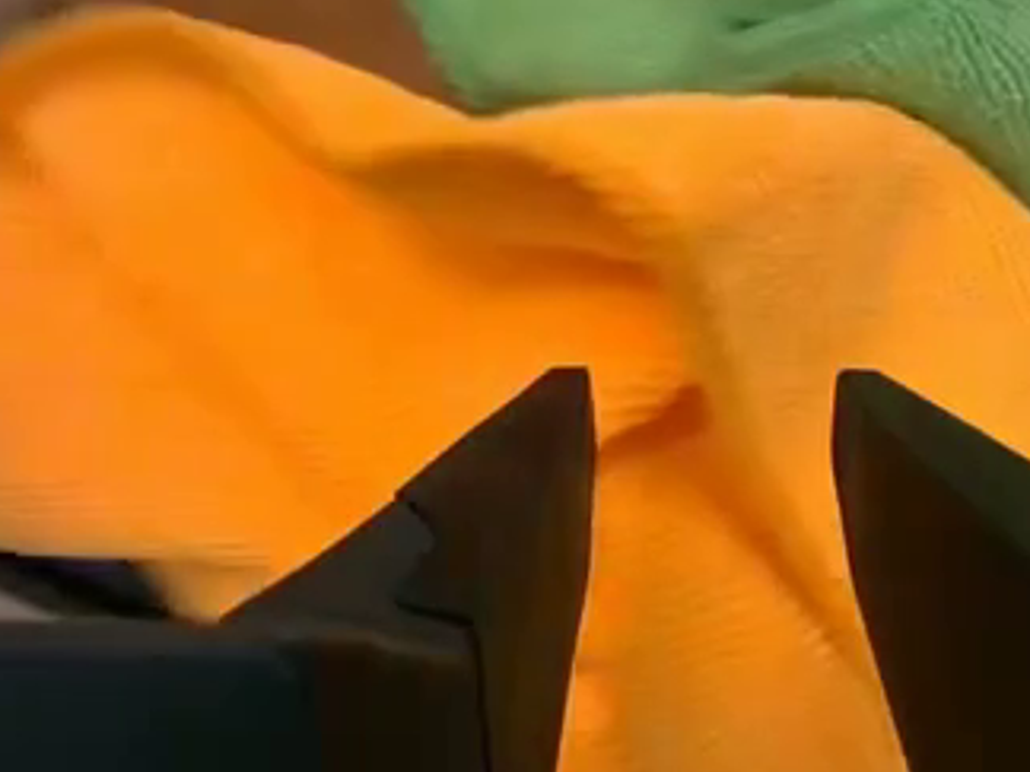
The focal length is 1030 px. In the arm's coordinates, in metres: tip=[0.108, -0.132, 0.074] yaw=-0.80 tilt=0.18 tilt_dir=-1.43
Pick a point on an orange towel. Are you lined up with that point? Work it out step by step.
Orange towel: pixel (503, 335)
Where the gripper would land: (614, 122)
Offset right in the image: about -0.023 m
Offset up in the image: about -0.017 m
Image right, in the arm's axes = (cos(yaw), sin(yaw)) = (cos(-0.80), sin(-0.80)) = (0.697, -0.717)
Image up, in the arm's axes = (-sin(yaw), cos(yaw)) = (0.717, 0.697)
Move = offset right * image right + offset up * image up = -0.023 * (0.697, -0.717) + (-0.017) * (0.717, 0.697) = (-0.028, 0.005) m
Target = tip + move = (0.108, -0.132) + (-0.028, 0.005) = (0.080, -0.127) m
Length of the move = sqrt((-0.028)^2 + 0.005^2) = 0.028 m
Lined up (within 0.02 m)? 0.028 >= 0.02, so no
